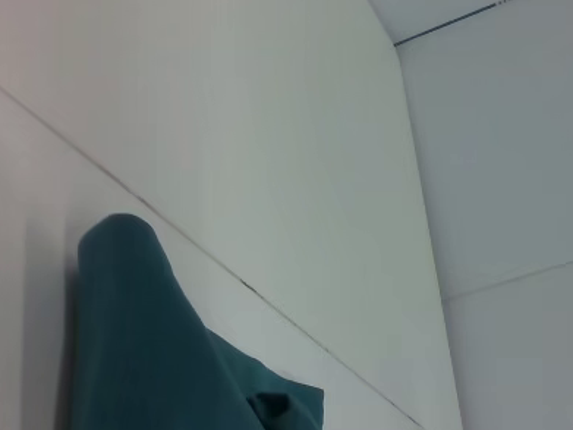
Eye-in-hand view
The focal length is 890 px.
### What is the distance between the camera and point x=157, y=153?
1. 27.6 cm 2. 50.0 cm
2.

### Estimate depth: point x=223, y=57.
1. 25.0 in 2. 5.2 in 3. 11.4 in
1.

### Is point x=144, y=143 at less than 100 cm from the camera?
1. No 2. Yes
2.

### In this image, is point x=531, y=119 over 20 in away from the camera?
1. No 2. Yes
2.

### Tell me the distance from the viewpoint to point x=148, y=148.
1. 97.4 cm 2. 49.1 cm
2.

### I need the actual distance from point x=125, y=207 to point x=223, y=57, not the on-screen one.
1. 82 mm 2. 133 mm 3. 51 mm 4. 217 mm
4.

